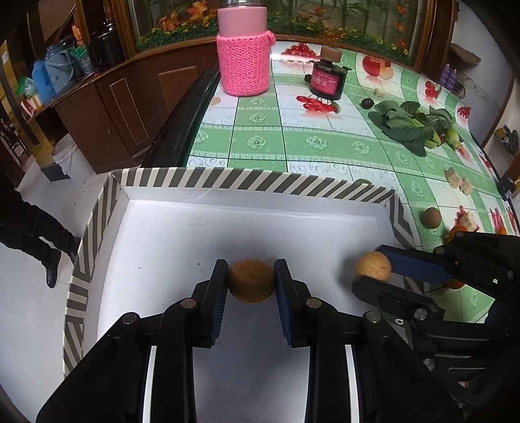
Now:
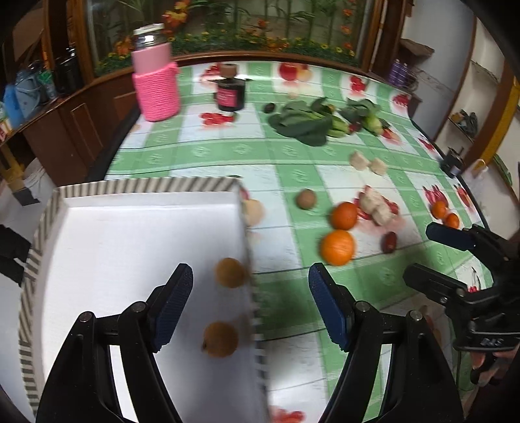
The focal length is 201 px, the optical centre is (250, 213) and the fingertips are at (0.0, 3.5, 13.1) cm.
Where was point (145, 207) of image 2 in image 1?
[269, 211]
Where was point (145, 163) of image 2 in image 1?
[245, 146]
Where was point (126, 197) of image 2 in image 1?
[242, 195]
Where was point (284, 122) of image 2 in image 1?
[389, 123]
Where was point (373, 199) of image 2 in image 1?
[472, 223]
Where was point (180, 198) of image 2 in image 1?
[325, 205]
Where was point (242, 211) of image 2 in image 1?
[402, 229]
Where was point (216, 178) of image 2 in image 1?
[376, 187]
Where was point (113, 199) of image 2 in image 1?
[218, 196]
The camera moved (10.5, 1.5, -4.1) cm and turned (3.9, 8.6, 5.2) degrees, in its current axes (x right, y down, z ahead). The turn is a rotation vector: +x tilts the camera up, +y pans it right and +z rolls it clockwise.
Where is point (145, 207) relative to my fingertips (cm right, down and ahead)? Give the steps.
Same point in image 1: (269, 211)
Lens distortion: too large to triangulate
Estimated depth ≈ 19.5 cm
Right of the camera ≈ -11.3 cm
Down from the camera ≈ -0.6 cm
Offset = (right, down, depth) − fingertips = (-11.3, -0.6, 19.5) − (0.0, 3.5, 13.1) = (-11.3, -4.1, 6.4) cm
Between the fingers? no
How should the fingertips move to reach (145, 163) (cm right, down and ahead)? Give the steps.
Same point in image 1: (245, 146)
Lens distortion: too large to triangulate
Estimated depth ≈ 24.9 cm
Right of the camera ≈ -14.8 cm
Down from the camera ≈ -7.0 cm
Offset = (right, down, depth) − fingertips = (-14.8, -7.0, 24.9) − (0.0, 3.5, 13.1) = (-14.8, -10.5, 11.8) cm
Between the fingers? no
